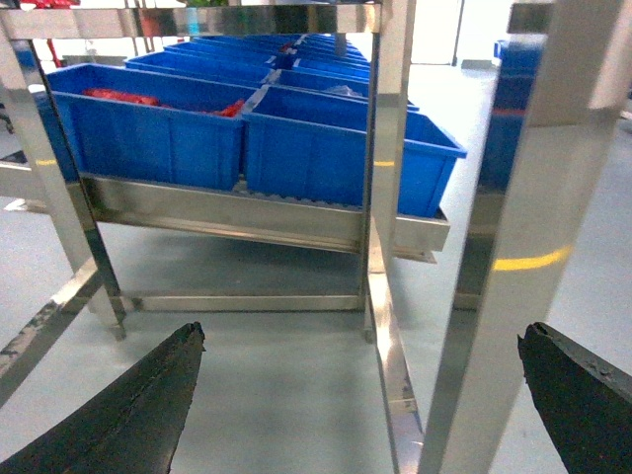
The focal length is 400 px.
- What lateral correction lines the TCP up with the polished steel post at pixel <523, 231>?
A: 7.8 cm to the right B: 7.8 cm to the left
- A
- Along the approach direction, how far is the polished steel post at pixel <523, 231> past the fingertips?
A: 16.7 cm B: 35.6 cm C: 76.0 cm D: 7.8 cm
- D
